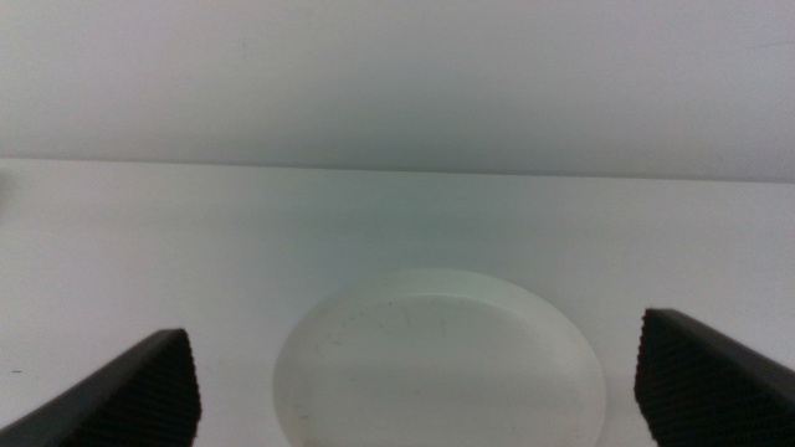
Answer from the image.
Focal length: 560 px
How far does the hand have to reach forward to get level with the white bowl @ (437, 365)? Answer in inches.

7.6 inches

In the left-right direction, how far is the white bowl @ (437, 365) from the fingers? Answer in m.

0.017 meters to the right

